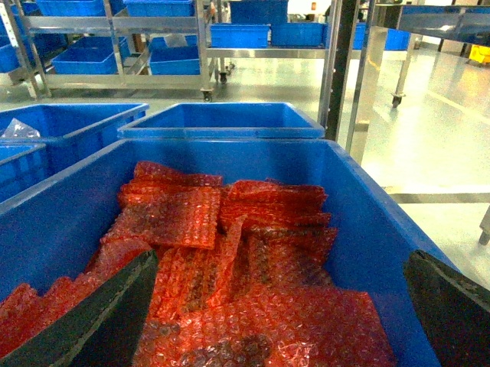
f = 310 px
Query: Tell me how the hand must move, in its own frame, to be at the bubble-wrap near (230, 261).
Result: left 32 millimetres, down 153 millimetres and forward 162 millimetres
